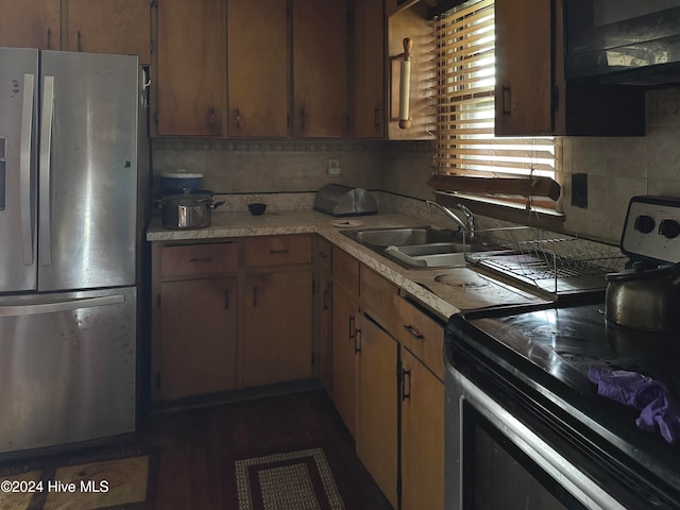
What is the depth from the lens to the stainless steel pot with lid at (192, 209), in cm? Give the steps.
Opposite edges: (159, 206), (224, 201)
True span across the line of sight ≈ 32.3 cm
Apparent span = √((224 - 159)² + (206 - 201)²) = 65 px
Focal length ≈ 540 px
Distance = focal length × true span / apparent span = 540 × 32.3 / 65 = 268.3 cm
